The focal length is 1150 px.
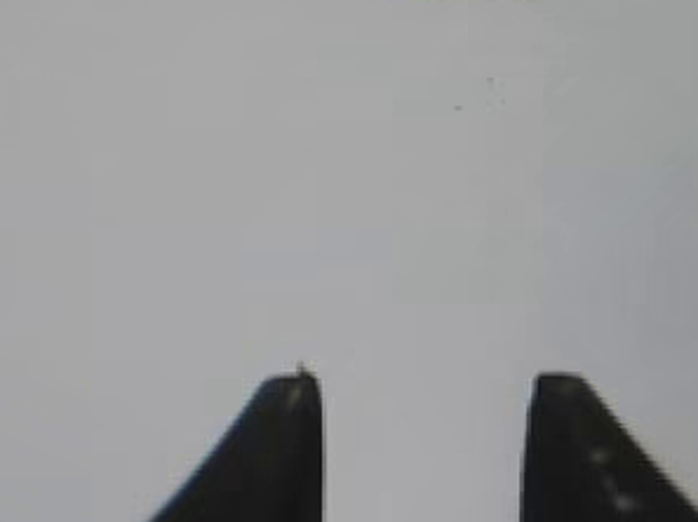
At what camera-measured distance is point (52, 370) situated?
13.66 inches

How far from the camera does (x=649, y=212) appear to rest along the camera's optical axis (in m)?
0.364

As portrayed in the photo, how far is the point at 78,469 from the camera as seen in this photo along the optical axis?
0.331 meters

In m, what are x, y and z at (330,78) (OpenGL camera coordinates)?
(-0.007, 0.064, -0.401)

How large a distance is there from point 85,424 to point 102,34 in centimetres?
15.2

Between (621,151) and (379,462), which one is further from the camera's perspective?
(621,151)

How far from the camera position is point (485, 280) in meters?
0.354

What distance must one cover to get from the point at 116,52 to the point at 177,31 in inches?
0.91

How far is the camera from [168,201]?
14.82 inches

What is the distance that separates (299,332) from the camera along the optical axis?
34.9 cm

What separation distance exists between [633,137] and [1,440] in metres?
0.217

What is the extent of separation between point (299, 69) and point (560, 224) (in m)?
0.110

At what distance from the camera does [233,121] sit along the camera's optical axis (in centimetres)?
39.3

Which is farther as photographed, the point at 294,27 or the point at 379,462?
the point at 294,27

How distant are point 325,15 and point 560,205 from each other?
0.117 meters

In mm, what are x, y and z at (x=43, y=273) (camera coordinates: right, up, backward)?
(-94, -4, -364)

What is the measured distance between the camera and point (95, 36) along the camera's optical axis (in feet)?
1.370

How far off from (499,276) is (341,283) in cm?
4.8

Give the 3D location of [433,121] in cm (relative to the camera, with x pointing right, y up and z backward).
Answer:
(2.9, 4.7, -38.8)

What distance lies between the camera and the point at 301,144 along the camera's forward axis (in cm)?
38.6

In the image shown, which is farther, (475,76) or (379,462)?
(475,76)
